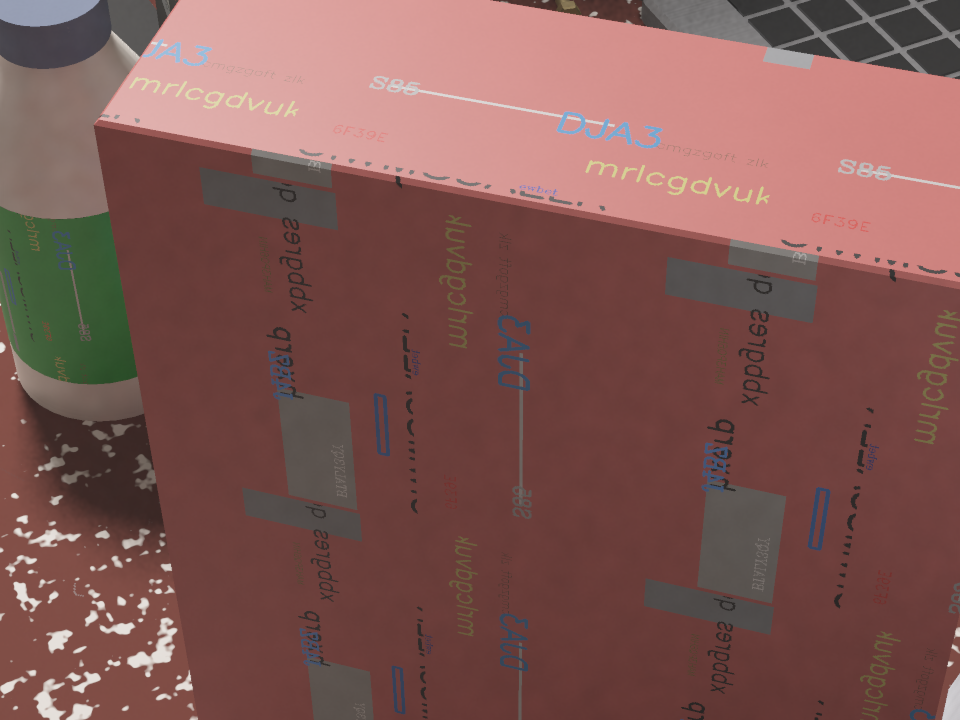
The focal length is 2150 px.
Along the camera's viewing axis, the bottle at (62, 209) is 0.55 m out.
The nearer to the camera, of pixel (223, 588) and pixel (766, 523), is pixel (766, 523).
Of pixel (105, 255) and pixel (384, 279), the more distant from the viewpoint is pixel (105, 255).
